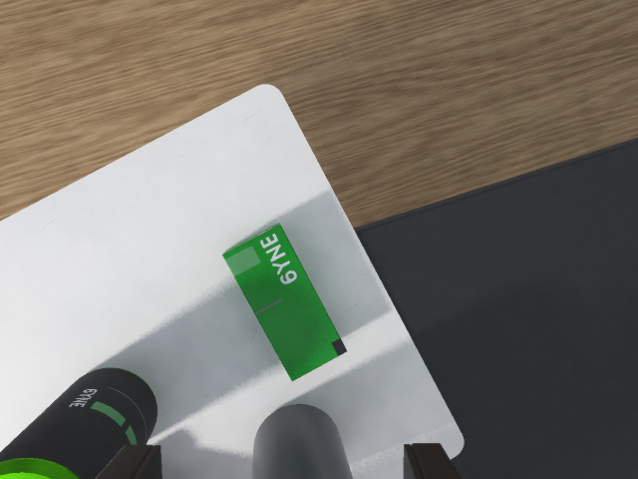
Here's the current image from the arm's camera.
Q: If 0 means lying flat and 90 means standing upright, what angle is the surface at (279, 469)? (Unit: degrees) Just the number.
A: 90
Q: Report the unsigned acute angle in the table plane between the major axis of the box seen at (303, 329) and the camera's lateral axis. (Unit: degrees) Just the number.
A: 63
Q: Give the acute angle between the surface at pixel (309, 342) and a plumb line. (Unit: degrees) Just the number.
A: 90
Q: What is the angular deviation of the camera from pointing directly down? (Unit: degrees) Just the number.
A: 8
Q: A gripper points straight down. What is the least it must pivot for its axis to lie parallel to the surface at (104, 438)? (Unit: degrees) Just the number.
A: 0
